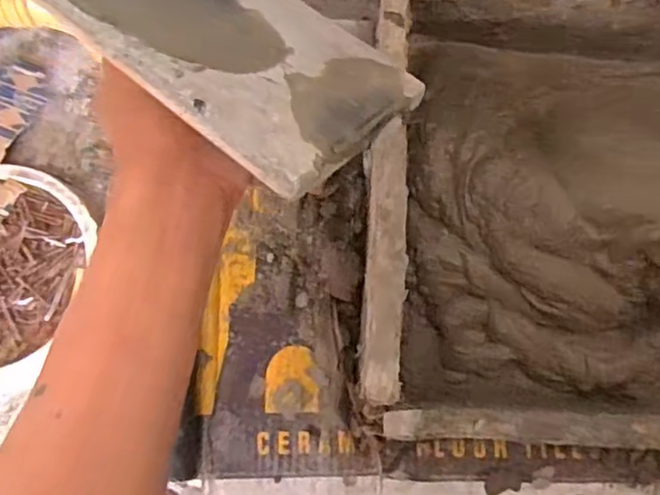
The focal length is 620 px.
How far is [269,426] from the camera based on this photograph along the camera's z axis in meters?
0.579

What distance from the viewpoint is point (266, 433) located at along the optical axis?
1.898ft

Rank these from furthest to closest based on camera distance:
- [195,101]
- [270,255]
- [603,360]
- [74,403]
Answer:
[270,255]
[603,360]
[74,403]
[195,101]

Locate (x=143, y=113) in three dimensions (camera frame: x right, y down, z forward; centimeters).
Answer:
(-9.3, -6.8, 30.6)

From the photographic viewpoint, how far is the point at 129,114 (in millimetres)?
307

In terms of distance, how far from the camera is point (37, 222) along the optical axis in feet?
1.991

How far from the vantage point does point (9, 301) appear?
1.964 feet

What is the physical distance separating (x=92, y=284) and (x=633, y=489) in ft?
1.666

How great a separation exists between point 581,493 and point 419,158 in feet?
1.072

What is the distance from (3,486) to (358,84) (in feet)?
0.794

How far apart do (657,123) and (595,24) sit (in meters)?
0.121

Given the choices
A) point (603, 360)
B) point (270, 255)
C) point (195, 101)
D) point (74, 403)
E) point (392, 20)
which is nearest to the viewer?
point (195, 101)

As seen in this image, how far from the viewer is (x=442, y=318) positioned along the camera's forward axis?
548mm

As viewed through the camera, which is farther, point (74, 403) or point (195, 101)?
point (74, 403)

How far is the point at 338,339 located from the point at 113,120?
33.1cm

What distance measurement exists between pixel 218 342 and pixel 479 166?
0.289 meters

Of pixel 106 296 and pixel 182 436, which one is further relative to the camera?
pixel 182 436

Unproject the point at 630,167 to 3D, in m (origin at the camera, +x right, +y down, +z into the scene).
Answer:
(0.245, -0.066, 0.496)

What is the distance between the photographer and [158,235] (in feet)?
0.953

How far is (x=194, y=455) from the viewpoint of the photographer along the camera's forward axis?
22.65 inches

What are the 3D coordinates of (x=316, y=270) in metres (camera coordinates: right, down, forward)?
(-0.012, 0.020, 0.583)

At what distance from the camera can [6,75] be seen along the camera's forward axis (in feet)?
2.037

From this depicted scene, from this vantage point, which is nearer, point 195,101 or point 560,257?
point 195,101
